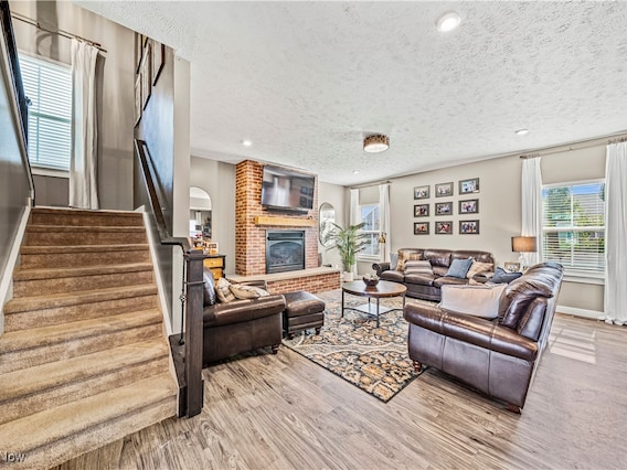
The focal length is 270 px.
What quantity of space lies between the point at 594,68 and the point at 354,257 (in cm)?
532

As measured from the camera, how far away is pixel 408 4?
165 cm

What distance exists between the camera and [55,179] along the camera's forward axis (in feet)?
12.0

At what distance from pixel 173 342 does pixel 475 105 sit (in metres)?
3.78

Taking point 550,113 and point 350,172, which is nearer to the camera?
point 550,113

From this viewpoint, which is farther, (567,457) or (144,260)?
(144,260)

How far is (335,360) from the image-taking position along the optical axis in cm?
266

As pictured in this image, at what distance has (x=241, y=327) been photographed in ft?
8.56

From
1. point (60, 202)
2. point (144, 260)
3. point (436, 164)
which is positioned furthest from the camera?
point (436, 164)

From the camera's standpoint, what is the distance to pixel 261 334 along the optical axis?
8.88 ft

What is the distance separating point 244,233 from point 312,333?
8.94 feet

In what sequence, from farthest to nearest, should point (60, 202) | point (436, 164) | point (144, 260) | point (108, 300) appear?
point (436, 164), point (60, 202), point (144, 260), point (108, 300)

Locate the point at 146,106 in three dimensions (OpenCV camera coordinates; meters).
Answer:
(-2.06, -1.59, 3.33)

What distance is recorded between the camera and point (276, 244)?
18.8 ft

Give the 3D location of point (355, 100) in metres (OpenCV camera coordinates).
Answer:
(0.47, -1.46, 2.89)

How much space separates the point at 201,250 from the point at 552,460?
245 centimetres

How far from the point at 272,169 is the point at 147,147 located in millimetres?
2614

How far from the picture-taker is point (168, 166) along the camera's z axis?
237 cm

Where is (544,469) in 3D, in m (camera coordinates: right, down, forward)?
(1.25, 1.27, 1.43)

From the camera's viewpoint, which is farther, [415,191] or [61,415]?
[415,191]

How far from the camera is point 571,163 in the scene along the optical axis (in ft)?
13.7

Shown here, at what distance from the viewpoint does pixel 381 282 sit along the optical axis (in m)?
4.31

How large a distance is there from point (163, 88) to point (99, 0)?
0.86m
